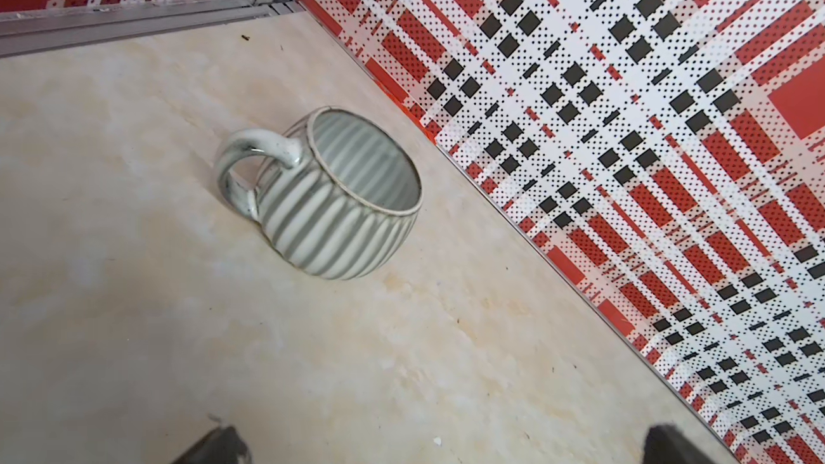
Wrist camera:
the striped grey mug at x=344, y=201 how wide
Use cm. Looks like 10.0 cm.
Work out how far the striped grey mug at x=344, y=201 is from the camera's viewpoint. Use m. Around 0.236 m.
